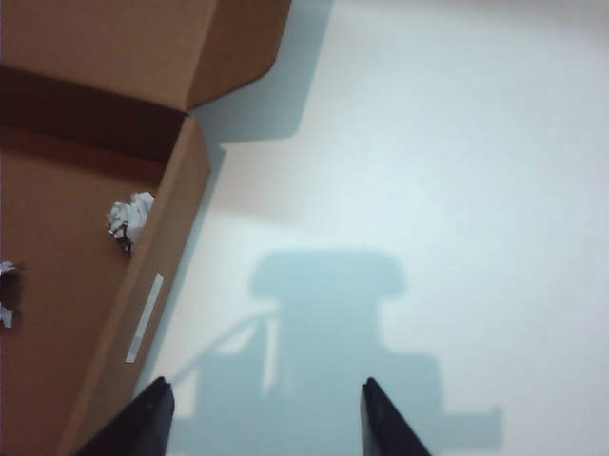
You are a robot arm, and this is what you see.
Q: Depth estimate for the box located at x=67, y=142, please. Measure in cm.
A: 26.7 centimetres
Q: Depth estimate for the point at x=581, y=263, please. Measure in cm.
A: 26.8 centimetres
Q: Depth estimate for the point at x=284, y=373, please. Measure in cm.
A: 23.6 centimetres
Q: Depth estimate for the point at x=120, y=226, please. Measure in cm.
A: 23.1 centimetres
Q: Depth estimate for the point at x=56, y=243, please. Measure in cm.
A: 24.8 centimetres
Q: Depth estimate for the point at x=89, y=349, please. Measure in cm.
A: 23.2 centimetres
